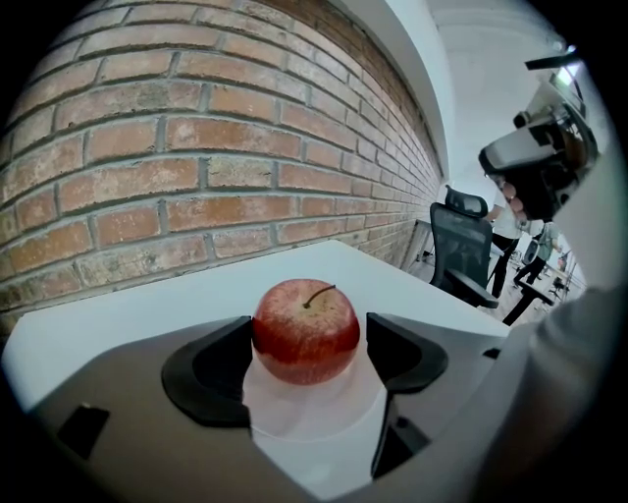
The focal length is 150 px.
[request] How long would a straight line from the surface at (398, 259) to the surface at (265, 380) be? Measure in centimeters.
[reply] 130.3 cm
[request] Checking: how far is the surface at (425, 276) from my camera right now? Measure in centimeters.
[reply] 176.7 cm
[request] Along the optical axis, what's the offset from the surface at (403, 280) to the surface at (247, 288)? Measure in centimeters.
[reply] -5.5 cm
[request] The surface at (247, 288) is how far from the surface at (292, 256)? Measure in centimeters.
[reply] 12.4 cm
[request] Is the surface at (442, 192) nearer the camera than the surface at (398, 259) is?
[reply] no
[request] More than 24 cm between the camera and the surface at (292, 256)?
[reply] yes
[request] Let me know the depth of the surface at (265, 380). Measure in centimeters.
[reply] 10.6 cm
